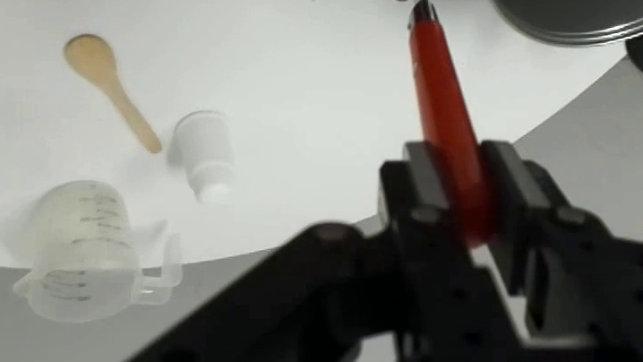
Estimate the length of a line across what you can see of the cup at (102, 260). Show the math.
True size ~ 10.0 cm
Endpoints: (87, 321), (120, 196)
Size in pixels = sqrt((120 - 87)**2 + (321 - 196)**2) = 129 px
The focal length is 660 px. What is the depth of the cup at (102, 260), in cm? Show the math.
Distance from the camera = focal length * true size / size in pixels = 660 * 10.0 / 129 = 51.2 cm
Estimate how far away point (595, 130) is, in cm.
109.9
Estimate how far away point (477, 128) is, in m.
0.649
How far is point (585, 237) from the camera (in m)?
0.122
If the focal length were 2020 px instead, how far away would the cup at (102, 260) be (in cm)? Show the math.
Distance from the camera = focal length * true size / size in pixels = 2020 * 10.0 / 129 = 156.6 cm
